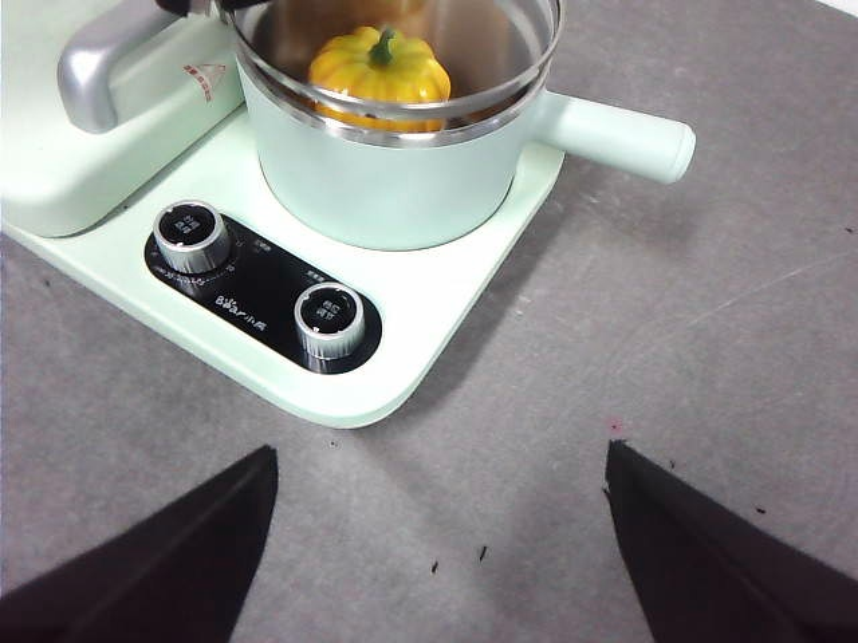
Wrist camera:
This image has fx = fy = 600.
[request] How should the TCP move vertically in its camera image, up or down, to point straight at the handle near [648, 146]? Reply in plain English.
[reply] For the jaws to point directly at the handle near [648, 146], the camera frame direction is up.
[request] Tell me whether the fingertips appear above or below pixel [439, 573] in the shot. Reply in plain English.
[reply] In the shot, the fingertips are above pixel [439, 573].
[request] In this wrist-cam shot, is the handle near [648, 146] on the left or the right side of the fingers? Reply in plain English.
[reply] Measured against the claw, the handle near [648, 146] lies right.
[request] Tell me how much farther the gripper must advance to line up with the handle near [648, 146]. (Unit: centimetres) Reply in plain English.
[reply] Ignoring sideways offset, the handle near [648, 146] is ahead of the fingertips along the gripper's pointing direction by 21.4 centimetres.
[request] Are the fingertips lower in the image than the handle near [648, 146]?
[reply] Yes.
